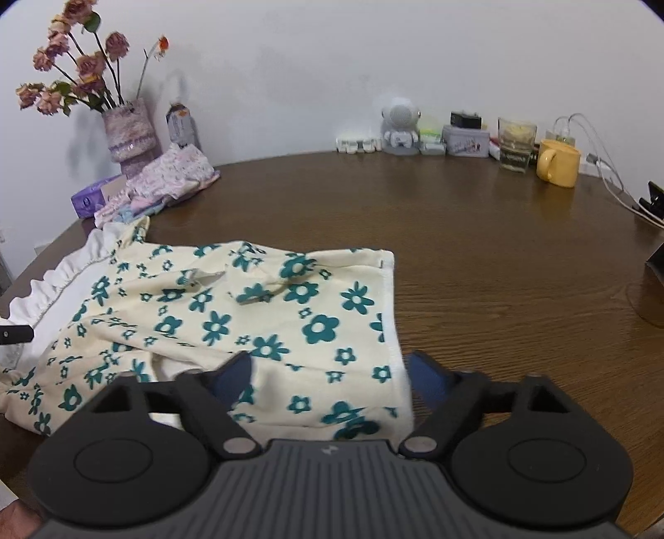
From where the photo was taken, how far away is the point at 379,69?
594 millimetres

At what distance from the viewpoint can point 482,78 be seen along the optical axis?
1.874 ft

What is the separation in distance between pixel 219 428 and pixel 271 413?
0.13m

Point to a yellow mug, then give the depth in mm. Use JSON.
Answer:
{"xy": [556, 163], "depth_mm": 451}

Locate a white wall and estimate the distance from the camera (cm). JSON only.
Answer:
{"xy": [332, 62], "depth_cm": 59.2}

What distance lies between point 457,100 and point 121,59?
90.8cm

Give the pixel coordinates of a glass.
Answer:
(516, 143)

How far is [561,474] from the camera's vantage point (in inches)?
1.47

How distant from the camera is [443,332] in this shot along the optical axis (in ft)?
0.75

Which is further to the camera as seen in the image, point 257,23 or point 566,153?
point 257,23

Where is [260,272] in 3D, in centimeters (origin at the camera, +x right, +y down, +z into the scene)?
(-6.3, -0.6, 27.2)

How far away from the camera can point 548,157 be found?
1.485 feet

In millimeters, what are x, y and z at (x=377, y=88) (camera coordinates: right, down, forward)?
(109, -446, 624)

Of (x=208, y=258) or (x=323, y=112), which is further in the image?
(x=323, y=112)

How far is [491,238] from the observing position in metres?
0.34

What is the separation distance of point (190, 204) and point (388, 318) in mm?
446

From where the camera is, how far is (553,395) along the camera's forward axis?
67 mm

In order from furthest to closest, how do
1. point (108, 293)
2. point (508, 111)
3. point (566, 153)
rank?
point (508, 111), point (566, 153), point (108, 293)

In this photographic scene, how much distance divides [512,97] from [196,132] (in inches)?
32.40

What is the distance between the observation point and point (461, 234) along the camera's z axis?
0.35m

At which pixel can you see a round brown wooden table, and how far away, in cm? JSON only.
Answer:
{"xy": [477, 257], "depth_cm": 30.5}
